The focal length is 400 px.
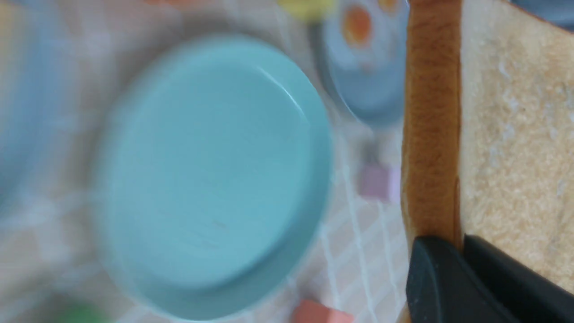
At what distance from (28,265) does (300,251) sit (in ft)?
0.609

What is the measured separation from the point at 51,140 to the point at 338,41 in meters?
0.250

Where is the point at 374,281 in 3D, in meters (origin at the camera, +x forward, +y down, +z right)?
(0.438, 0.124, 0.092)

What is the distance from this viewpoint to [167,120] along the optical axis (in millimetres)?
248

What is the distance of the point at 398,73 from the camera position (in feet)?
1.502

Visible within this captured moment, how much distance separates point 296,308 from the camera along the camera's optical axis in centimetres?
34.4

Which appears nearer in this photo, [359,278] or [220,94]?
[220,94]

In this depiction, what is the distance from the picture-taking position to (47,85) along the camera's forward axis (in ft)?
0.626

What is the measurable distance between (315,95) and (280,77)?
0.036 metres

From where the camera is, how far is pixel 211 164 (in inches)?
10.73

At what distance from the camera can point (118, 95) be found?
22.8 cm

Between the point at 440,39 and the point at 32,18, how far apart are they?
0.609ft

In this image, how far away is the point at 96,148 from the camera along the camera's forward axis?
22.0 cm

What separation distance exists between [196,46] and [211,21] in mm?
39

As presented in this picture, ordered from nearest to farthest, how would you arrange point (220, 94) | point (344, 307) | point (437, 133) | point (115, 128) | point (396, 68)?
point (437, 133)
point (115, 128)
point (220, 94)
point (344, 307)
point (396, 68)

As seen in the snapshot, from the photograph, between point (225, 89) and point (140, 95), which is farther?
point (225, 89)

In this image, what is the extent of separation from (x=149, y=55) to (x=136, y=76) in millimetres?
16

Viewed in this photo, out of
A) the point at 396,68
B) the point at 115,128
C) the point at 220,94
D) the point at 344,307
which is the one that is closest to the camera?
the point at 115,128

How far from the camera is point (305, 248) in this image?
1.064ft

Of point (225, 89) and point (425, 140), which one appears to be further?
point (225, 89)

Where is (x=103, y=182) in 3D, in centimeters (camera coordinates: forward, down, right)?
(21.8, 0.9, -10.0)

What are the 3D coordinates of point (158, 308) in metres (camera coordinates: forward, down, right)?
(0.227, 0.080, -0.073)

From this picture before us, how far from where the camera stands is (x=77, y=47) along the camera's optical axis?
0.698ft
